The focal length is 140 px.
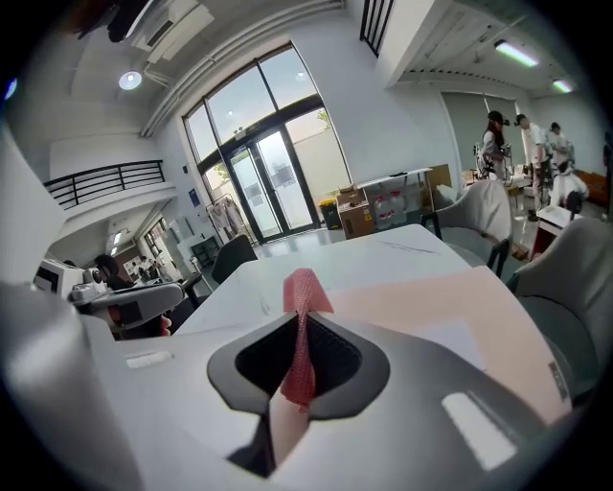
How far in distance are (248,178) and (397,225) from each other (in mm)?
3035

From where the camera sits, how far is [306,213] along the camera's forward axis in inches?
120.87

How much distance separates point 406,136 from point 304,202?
2.281 m

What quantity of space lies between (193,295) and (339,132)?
9.424 ft

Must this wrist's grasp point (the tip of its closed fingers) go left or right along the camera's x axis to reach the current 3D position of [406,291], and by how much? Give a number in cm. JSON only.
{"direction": "right", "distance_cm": 17.1}

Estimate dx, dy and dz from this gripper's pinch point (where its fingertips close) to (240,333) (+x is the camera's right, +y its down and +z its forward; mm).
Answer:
(-114, 125, 134)

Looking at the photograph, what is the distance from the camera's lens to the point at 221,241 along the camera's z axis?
11.232 ft

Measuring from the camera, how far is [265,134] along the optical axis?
250.3cm

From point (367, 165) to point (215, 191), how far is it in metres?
3.449

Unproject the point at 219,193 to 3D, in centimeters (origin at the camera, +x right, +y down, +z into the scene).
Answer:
(-206.8, -117.8, 320.4)

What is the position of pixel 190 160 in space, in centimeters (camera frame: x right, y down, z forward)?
(-278.6, -197.2, 275.4)

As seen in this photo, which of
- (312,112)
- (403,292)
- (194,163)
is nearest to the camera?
(403,292)

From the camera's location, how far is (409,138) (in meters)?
1.818

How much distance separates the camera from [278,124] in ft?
7.750

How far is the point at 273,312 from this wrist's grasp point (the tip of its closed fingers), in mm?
195

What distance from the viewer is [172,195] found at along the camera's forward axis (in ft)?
10.137

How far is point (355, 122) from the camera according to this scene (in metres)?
1.942

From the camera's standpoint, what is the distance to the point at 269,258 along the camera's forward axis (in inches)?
21.98

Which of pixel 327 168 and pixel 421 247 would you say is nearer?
pixel 421 247

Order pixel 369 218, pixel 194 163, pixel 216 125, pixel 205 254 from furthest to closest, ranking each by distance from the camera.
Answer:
pixel 205 254 → pixel 194 163 → pixel 216 125 → pixel 369 218

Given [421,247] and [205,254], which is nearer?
[421,247]

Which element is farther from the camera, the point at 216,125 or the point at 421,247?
the point at 216,125

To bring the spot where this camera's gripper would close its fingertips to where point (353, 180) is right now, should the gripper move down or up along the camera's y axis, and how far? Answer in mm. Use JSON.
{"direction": "up", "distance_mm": 1106}

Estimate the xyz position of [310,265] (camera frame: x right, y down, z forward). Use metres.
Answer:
(0.019, 0.066, 0.394)

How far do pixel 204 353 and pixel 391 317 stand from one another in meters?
0.334

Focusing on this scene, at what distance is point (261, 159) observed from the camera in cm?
275.9

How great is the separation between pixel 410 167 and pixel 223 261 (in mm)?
2966
